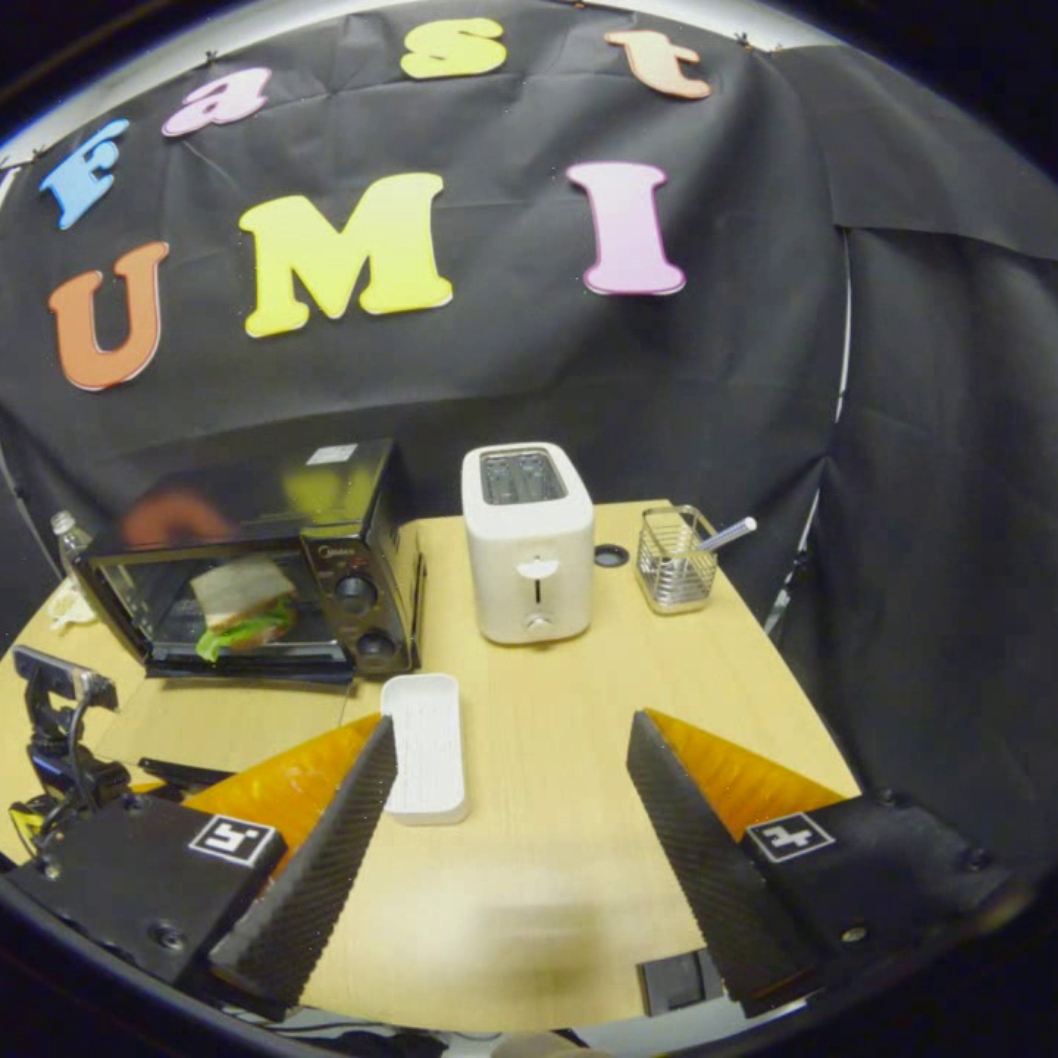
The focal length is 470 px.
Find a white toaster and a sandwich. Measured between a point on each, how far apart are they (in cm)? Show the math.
White toaster: pixel (523, 490), depth ≈ 47.3 cm
Sandwich: pixel (243, 589), depth ≈ 46.5 cm
Gap across the image ≈ 33.3 cm
Depth gap = 47.3 - 46.5 = 0.8 cm
Straight-line distance = sqrt(gap across the image^2 + depth gap^2) = sqrt(33.3^2 + 0.8^2) = 33.3 cm
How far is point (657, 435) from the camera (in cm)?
77.9
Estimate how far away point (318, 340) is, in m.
0.679
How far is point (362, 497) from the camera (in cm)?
41.1
